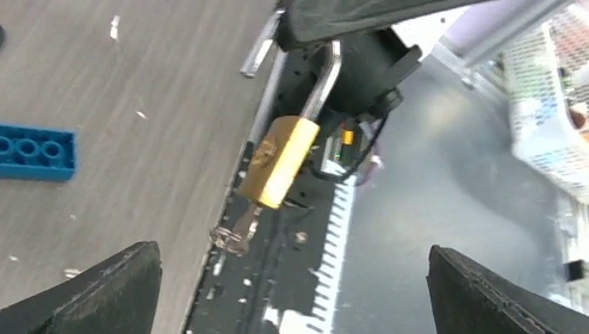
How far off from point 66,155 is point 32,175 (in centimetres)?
2.7

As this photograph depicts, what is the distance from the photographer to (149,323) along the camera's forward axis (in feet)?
0.454

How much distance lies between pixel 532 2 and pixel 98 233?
0.647 m

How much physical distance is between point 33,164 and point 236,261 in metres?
0.174

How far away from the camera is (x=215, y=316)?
1.330ft

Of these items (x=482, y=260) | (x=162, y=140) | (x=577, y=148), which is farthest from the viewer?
(x=577, y=148)

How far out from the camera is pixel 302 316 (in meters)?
0.447

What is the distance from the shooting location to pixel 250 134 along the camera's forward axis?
1.668 ft

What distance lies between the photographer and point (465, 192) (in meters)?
0.664

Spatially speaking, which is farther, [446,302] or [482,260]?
[482,260]

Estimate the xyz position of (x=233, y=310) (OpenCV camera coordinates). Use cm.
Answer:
(-5.0, 11.7, 41.6)

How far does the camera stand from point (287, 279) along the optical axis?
45.5 centimetres

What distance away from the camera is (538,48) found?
78.2cm

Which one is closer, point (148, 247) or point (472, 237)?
point (148, 247)

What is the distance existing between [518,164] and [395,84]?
1.402ft

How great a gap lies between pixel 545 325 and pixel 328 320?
0.393 metres

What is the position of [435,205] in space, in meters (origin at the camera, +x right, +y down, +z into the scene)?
(0.171, 0.047, 0.618)

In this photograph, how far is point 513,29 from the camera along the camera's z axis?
0.745m

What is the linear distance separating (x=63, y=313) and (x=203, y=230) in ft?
1.132

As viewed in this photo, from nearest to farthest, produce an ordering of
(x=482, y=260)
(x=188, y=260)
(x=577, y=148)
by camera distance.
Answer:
1. (x=188, y=260)
2. (x=482, y=260)
3. (x=577, y=148)

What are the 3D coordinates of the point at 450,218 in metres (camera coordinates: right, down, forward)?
(0.190, 0.064, 0.623)

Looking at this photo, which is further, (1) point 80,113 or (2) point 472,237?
(2) point 472,237

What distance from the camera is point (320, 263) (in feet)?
1.585
